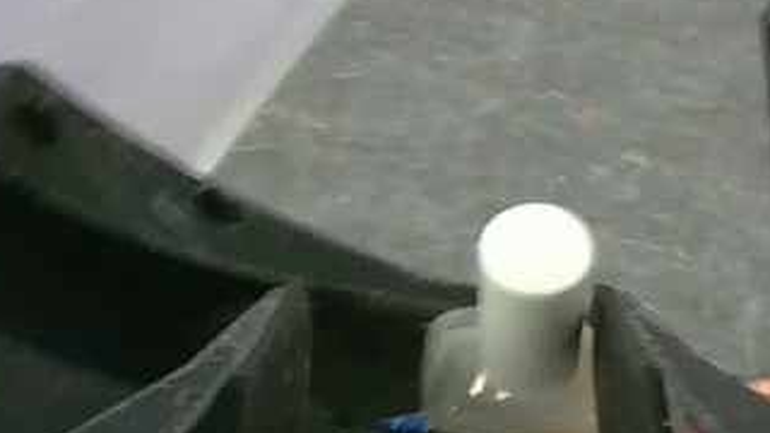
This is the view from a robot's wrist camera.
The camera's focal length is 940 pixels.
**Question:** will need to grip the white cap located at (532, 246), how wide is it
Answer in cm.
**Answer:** approximately 1.5 centimetres

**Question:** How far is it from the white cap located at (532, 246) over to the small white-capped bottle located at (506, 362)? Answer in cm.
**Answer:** approximately 2.2 centimetres

